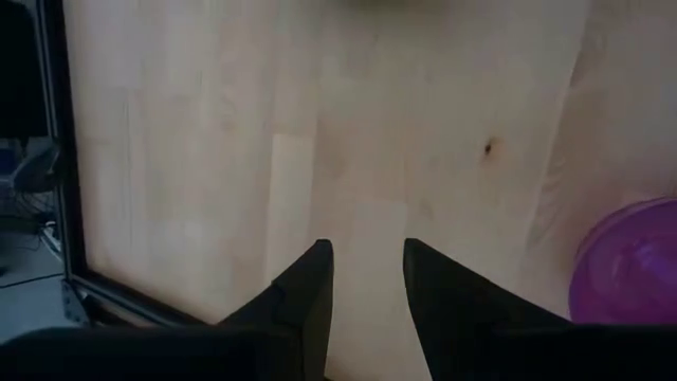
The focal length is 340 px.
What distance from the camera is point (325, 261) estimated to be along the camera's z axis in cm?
8.6

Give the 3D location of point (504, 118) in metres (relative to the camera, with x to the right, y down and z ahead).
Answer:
(0.109, -0.051, 0.228)

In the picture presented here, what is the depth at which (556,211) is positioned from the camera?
0.744 ft

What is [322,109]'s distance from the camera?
28.2 cm

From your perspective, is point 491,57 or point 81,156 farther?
point 81,156

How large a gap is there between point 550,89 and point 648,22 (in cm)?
5.5

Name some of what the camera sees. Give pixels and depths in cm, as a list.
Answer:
- magenta bowl (629, 277): 21.4 cm

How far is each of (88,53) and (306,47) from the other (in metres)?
0.29

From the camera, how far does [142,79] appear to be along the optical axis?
1.184 ft

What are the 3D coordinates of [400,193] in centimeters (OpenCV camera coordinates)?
(4.7, 0.0, 26.9)

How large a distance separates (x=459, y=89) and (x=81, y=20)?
1.372 feet

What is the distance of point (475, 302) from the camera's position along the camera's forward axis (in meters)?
0.07

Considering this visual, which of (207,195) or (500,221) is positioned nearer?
(500,221)

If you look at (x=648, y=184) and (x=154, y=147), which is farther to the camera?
(x=154, y=147)

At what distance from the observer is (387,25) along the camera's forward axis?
247 mm

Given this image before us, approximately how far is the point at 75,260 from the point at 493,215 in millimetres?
531

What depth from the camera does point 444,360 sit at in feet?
0.25

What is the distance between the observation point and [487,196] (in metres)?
0.24
